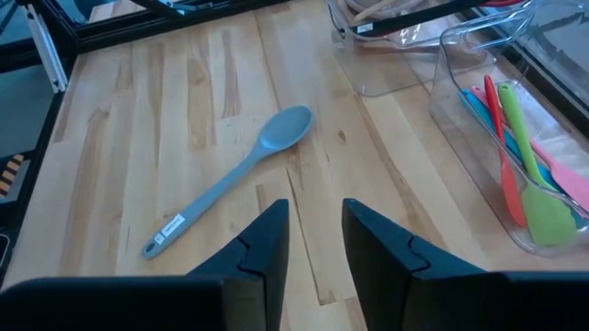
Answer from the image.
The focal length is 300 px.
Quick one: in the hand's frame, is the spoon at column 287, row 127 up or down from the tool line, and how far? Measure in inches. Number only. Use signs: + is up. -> -1.7
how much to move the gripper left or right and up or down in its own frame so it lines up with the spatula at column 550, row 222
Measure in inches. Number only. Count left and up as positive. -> -9.9, -4.2
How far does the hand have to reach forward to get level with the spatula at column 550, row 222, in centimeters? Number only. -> 16.6
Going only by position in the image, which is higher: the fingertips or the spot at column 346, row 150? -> the spot at column 346, row 150
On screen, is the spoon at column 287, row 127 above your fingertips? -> yes
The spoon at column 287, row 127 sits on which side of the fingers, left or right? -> left
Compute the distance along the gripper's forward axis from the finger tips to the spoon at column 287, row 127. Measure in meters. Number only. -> 0.307
